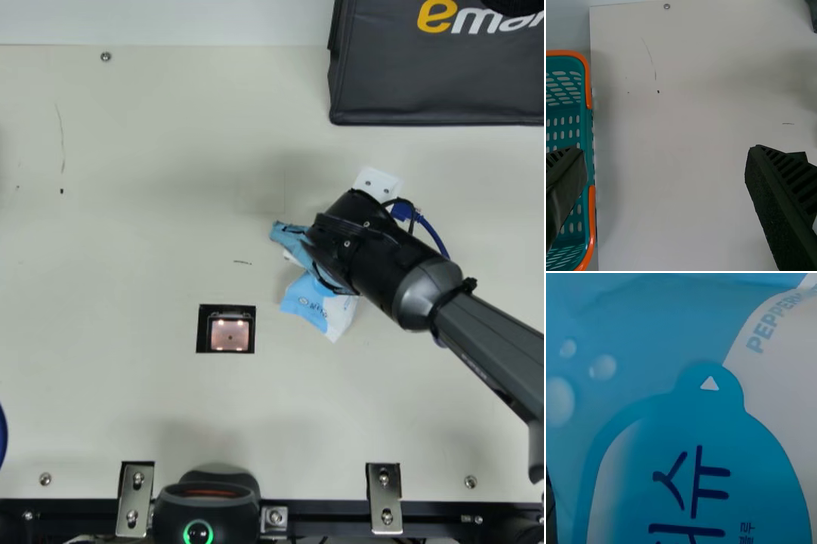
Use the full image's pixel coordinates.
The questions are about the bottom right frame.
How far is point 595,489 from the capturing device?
75mm

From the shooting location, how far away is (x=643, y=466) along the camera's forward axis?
74mm

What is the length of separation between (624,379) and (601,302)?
0.015 m

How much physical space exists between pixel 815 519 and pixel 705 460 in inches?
0.93

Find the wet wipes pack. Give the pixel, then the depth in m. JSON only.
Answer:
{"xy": [683, 393], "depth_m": 0.073}

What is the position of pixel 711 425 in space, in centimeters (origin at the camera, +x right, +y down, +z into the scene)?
(0.5, 0.3, 7.3)

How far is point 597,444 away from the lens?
7.5 centimetres

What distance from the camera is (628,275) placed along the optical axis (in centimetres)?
8.1

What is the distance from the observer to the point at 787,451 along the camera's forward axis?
0.074 metres

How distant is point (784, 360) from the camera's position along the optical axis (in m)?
0.073

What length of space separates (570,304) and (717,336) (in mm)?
26

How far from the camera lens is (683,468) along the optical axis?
74mm

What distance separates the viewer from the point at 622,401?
74 millimetres

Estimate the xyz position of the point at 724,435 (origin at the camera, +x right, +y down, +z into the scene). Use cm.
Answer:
(0.8, 0.5, 7.3)

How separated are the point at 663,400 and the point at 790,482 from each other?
27 mm
